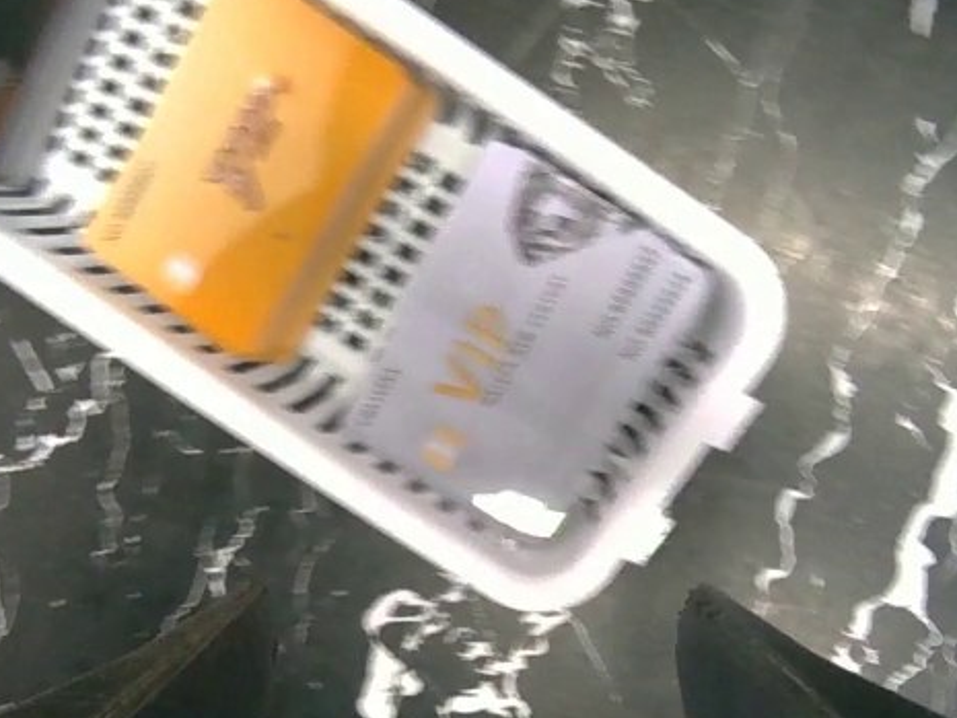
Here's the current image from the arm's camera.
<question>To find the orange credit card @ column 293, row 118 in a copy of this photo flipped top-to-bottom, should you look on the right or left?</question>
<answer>left</answer>
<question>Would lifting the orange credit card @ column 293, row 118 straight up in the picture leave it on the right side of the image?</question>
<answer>no</answer>
